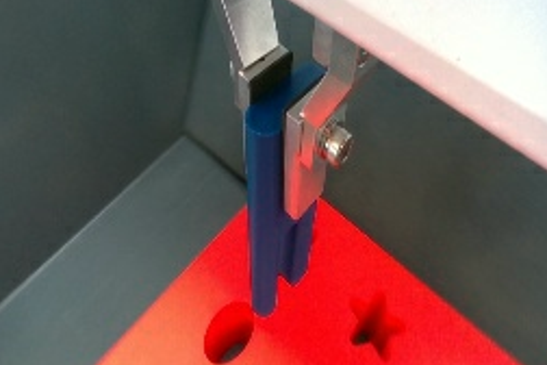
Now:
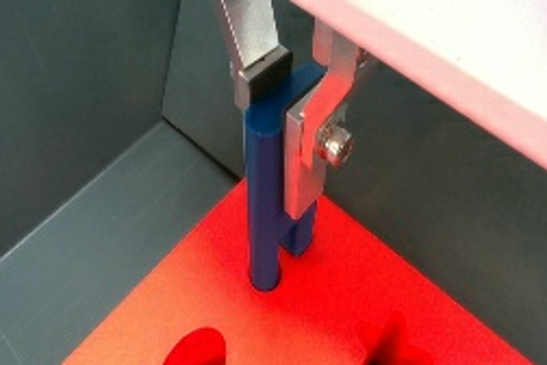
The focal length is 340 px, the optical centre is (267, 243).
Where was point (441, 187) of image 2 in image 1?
[415, 198]
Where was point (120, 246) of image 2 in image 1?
[156, 242]
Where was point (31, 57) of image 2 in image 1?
[88, 88]
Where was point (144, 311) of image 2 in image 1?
[190, 290]
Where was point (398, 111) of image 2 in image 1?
[382, 138]
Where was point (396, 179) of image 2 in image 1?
[380, 191]
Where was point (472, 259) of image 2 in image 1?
[437, 254]
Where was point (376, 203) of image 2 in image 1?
[365, 209]
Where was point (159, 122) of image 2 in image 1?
[183, 136]
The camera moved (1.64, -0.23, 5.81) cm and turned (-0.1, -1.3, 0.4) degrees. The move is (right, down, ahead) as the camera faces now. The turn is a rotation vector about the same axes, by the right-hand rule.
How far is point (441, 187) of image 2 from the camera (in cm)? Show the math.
In image 1: (415, 198)
Lens distortion: small, but non-square pixels can throw off triangulation
Depth ≈ 20.3 cm
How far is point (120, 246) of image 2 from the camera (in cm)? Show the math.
In image 1: (156, 242)
Lens distortion: small
Corrected for the turn = (156, 242) rotated by (0.1, 1.3, -0.4) degrees = (164, 242)
Disparity in x = 164 - 120 = 44 px
Pixels from centre = 164 - 267 = -103 px
Depth = (focal length · move right - pixels from centre · move ahead) / disparity = (340 · 1.64 - (-103) · 5.81) / 44 = (557.6 - (-598.43)) / 44 = 1156.03 / 44 = 26.3 cm
